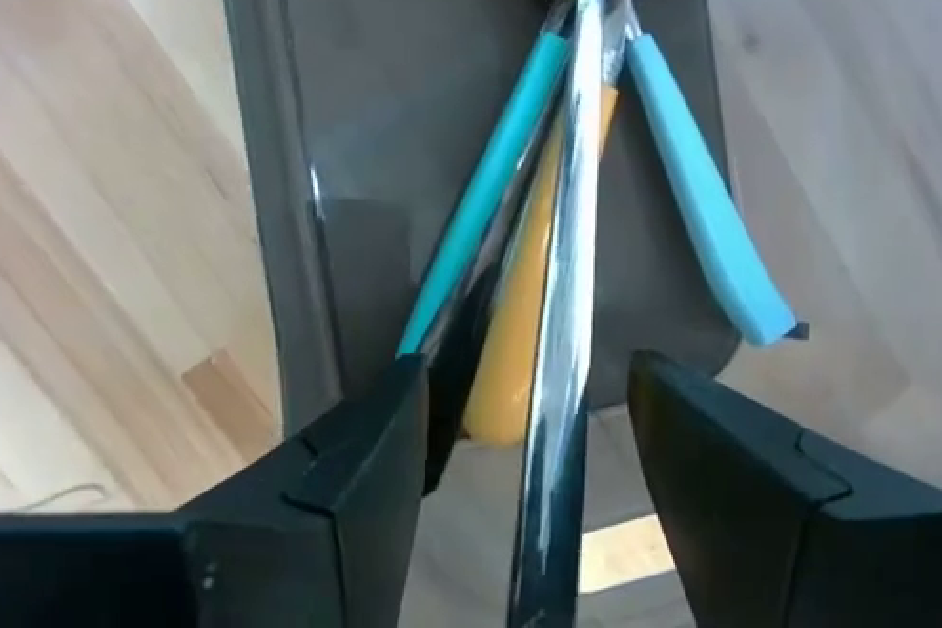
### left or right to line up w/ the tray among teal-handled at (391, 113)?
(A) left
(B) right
(A)

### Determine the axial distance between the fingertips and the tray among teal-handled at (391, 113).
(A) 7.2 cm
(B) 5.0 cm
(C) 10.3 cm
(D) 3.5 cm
(A)

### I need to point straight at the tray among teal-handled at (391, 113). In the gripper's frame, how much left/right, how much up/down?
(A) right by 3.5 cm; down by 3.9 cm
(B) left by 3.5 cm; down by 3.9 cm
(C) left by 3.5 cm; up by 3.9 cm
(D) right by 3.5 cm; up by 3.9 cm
(C)

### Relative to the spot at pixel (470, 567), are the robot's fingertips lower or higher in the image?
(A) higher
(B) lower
(A)

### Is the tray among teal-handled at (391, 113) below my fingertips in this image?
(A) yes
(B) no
(B)

